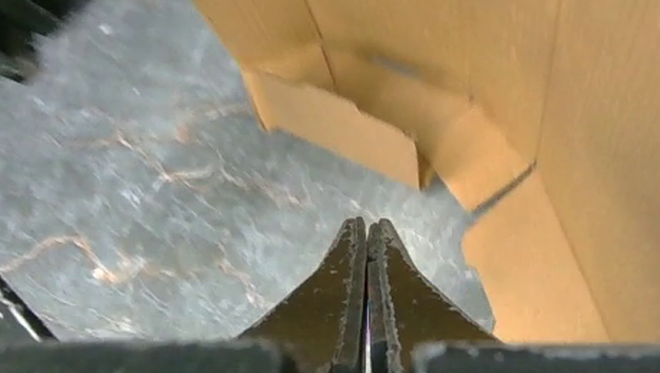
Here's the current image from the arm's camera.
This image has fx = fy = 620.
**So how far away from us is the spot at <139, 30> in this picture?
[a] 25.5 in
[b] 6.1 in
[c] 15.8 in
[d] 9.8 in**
c

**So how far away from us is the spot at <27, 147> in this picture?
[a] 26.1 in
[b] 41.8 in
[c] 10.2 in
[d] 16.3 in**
d

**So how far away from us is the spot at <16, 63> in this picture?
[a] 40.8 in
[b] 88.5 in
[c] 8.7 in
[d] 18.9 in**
c

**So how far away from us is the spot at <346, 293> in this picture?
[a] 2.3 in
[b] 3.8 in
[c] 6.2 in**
b

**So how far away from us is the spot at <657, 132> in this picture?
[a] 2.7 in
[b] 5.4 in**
b

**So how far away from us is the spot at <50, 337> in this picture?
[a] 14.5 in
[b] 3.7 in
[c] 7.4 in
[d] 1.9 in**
a

